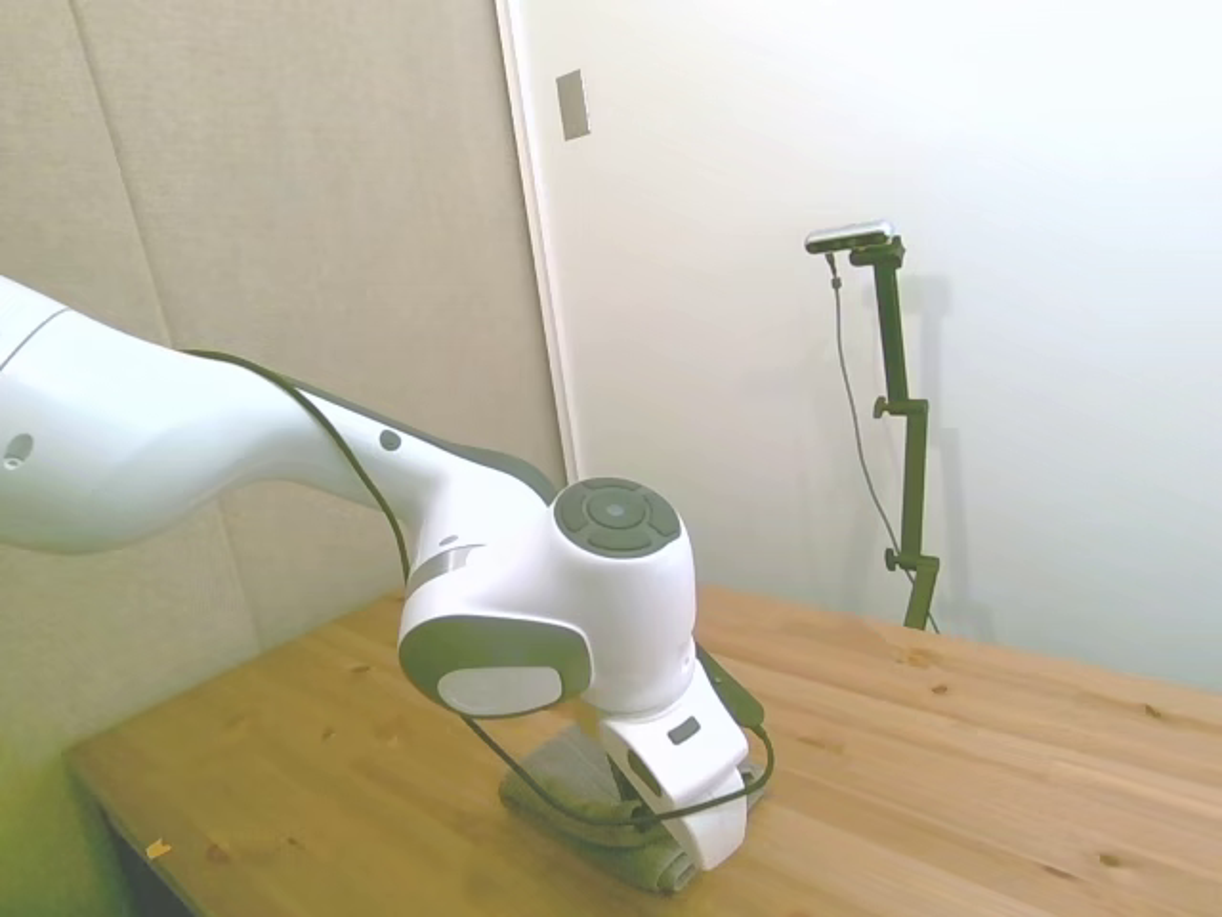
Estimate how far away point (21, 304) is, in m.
0.324
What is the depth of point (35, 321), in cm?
32.2
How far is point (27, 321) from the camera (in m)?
0.320
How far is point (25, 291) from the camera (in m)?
0.333
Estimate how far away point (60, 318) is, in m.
0.342
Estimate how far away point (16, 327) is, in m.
0.315
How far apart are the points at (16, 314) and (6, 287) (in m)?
0.019
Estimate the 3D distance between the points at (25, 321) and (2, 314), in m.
0.008
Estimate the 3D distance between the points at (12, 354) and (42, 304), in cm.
3.4
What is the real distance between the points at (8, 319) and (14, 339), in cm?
1.0
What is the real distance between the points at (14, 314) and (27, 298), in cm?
1.4
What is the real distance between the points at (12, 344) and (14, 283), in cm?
4.2
